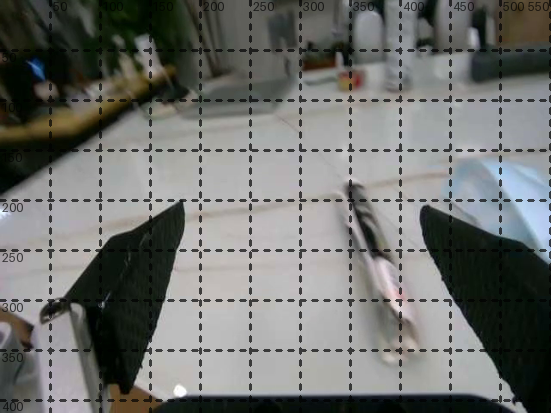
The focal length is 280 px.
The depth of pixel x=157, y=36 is 2.7 meters.
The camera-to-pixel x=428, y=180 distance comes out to 0.4 meters.
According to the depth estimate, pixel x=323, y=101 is 0.7 meters from the camera.
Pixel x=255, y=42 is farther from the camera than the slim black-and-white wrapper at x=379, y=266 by 2.5 meters.
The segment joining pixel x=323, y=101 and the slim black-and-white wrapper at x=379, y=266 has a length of 0.5 meters.
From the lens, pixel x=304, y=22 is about 2.4 meters away.
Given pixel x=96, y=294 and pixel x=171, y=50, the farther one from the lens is pixel x=171, y=50.
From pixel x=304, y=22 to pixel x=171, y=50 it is 1.4 meters.
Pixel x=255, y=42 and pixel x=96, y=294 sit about 2.9 meters from each other.
